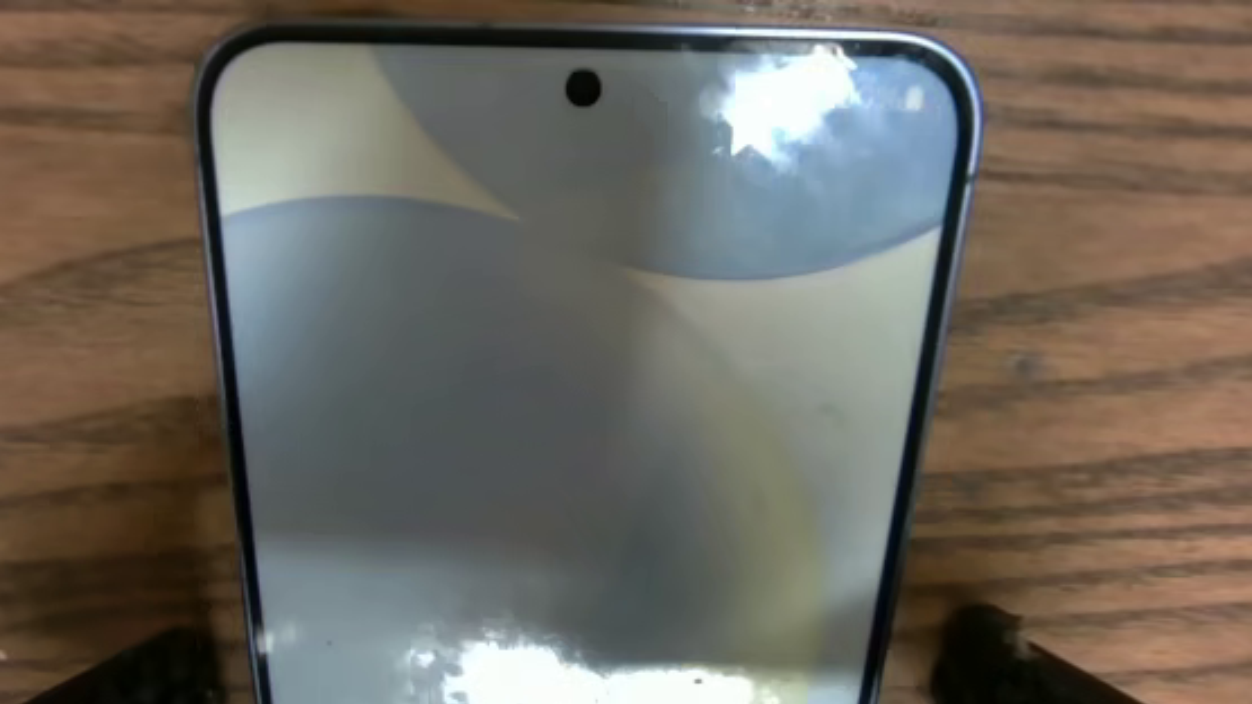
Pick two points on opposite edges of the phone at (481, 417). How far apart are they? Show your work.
Actual size ≈ 7.9 cm
Opposite edges: (226, 417), (928, 417)
Apparent size = 928 - 226 = 702 px
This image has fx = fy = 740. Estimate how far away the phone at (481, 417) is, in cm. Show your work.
Distance from the camera = focal length * actual size / apparent size = 740 * 7.9 / 702 = 8.3 cm
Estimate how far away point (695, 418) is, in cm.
8.2
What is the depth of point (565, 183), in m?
0.075
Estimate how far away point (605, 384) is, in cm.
8.1
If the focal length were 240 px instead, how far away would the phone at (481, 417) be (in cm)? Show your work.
Distance from the camera = focal length * actual size / apparent size = 240 * 7.9 / 702 = 2.7 cm
